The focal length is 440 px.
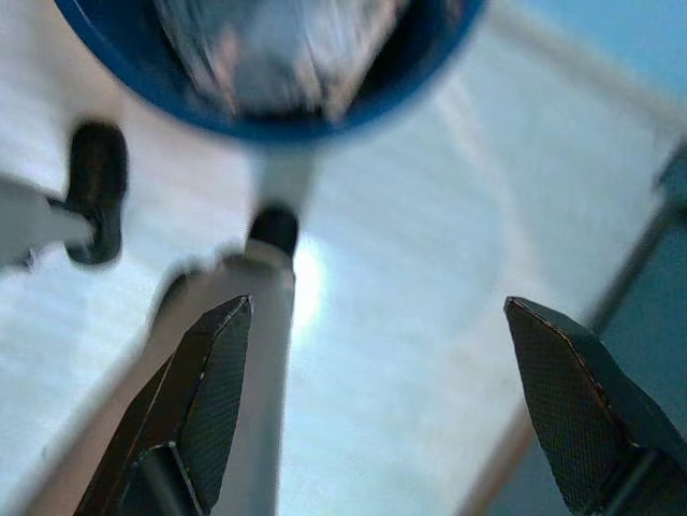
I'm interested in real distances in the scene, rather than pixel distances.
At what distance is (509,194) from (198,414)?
573 mm

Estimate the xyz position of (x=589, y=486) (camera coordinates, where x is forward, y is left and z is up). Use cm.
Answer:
(7.6, -4.3, -4.1)

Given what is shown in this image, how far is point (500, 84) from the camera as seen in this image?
54.6 centimetres

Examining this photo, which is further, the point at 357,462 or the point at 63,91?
the point at 357,462

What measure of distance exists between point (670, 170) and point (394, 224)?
38.6 cm

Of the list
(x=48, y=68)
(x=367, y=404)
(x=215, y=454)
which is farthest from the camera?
(x=367, y=404)

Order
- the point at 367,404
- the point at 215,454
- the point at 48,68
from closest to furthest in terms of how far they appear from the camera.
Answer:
the point at 215,454, the point at 48,68, the point at 367,404

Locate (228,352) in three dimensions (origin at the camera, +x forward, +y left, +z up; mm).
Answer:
(93, 25, -21)

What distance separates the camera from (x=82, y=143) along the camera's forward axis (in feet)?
1.74

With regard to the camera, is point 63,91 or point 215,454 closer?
point 215,454

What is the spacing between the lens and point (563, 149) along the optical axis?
0.57m

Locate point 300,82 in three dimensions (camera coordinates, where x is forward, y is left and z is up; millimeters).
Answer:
(365, 36, 144)

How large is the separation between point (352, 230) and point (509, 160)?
0.23m

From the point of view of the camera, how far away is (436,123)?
1.807 feet

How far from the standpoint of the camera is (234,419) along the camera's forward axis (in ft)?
0.32

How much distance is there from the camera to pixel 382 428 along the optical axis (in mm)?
652

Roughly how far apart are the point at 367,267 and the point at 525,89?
0.30 metres

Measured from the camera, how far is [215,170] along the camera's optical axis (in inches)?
22.01

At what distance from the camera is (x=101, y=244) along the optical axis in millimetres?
555

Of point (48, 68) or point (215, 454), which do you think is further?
point (48, 68)

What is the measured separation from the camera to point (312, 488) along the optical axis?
0.66m

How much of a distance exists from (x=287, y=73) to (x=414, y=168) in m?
0.25

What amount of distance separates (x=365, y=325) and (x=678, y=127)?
1.614 feet
